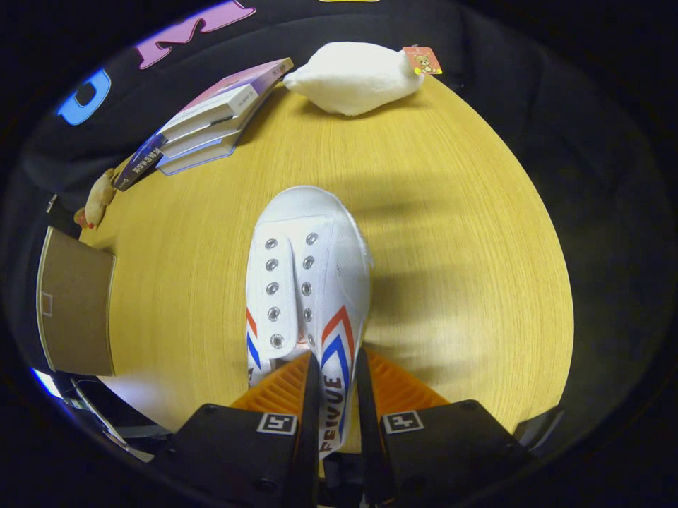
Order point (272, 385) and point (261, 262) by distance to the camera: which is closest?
point (272, 385)

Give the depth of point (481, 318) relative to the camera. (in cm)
15.3

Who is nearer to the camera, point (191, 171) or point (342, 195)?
point (342, 195)

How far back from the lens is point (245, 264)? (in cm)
21.4

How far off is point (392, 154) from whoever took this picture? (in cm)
23.0

